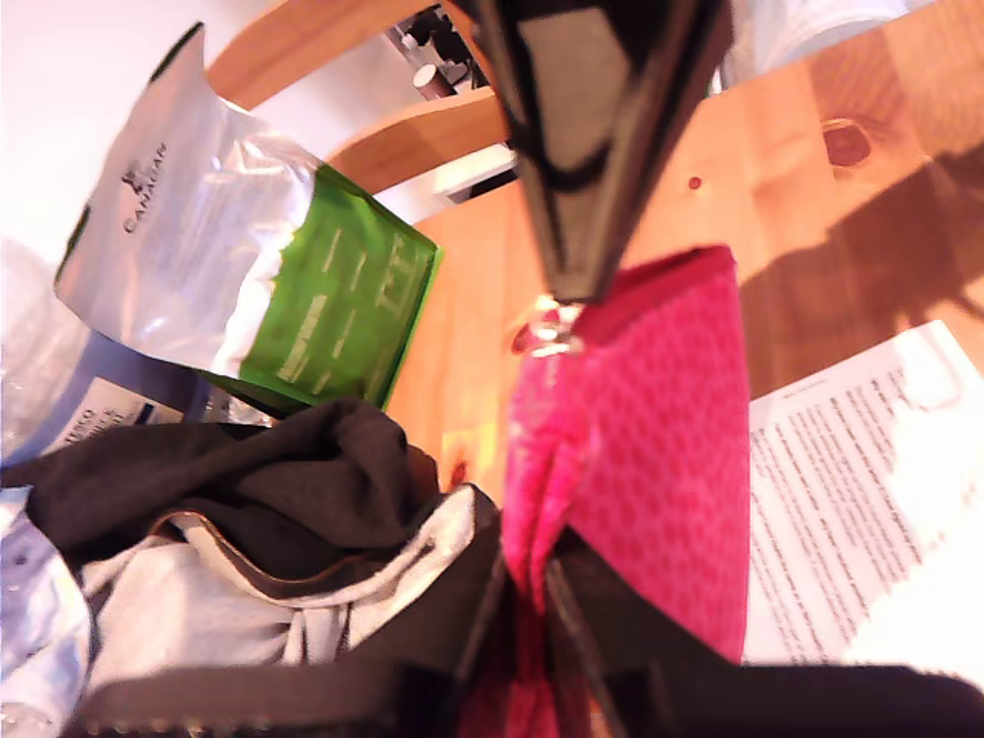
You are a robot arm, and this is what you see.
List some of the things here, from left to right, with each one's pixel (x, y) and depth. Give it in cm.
grey garment: [45, 621], 40.4 cm
grey garment: [159, 605], 39.6 cm
green and silver bag: [206, 239], 46.0 cm
wooden chair: [294, 39], 56.4 cm
black cloth: [322, 498], 44.2 cm
printed paper sheet: [867, 469], 34.1 cm

